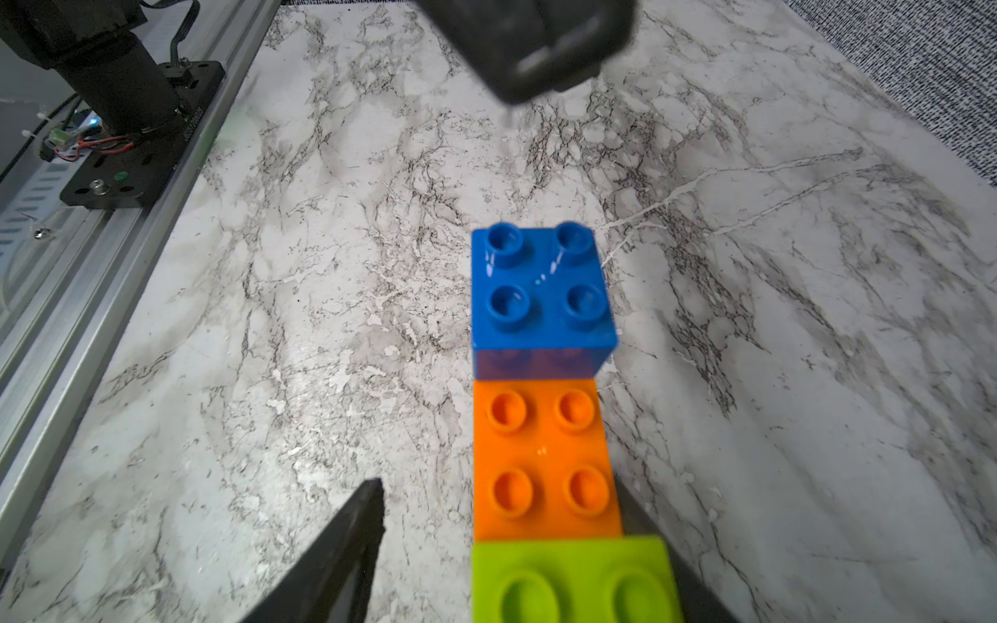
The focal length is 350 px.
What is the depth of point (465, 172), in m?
0.318
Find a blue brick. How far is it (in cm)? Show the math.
Position in the image: (541, 316)
Opposite edges: (471, 301), (607, 299)
Apparent size = √((607 - 471)² + (301 - 299)²) = 136 px
Actual size ≈ 2.7 cm
Distance = focal length · actual size / apparent size = 350 · 2.7 / 136 = 6.9 cm
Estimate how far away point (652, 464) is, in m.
0.198
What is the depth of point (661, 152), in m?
0.337
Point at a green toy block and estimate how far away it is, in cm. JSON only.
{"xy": [590, 580], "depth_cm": 5.5}
